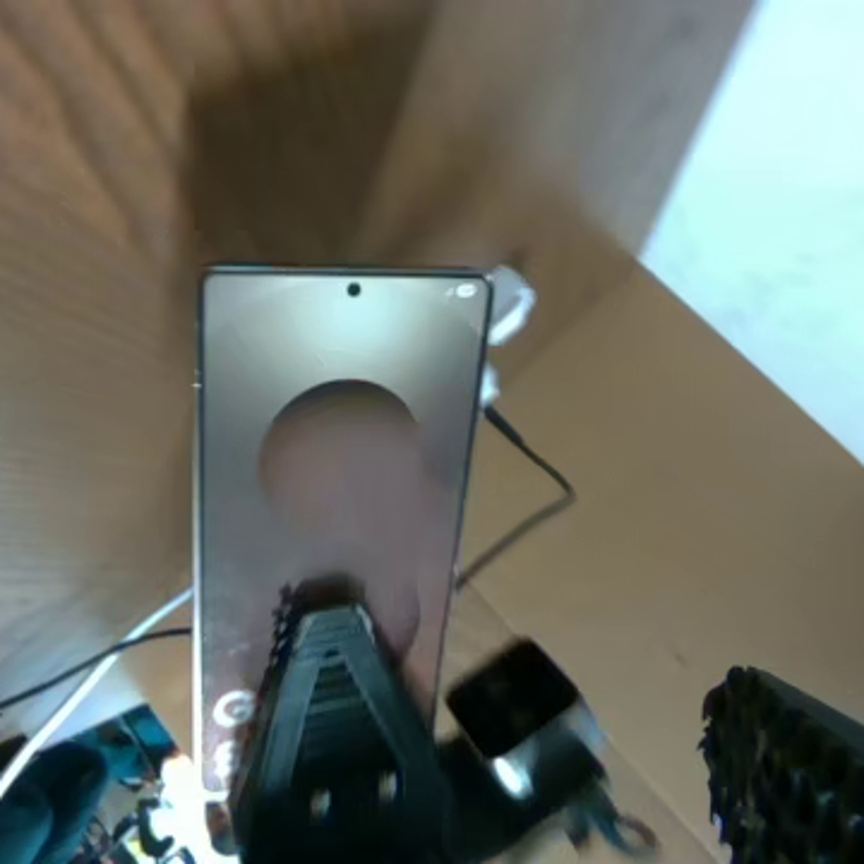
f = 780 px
**Question:** Is the phone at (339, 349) beyond where the jaws end up after a 30cm advance along their pointing direction?
(A) No (B) Yes
**Answer:** A

**Question:** Distance and direction, both horizontal and vertical, from the gripper's aim to the phone?
**Answer:** 0.3cm left and 0.6cm up.

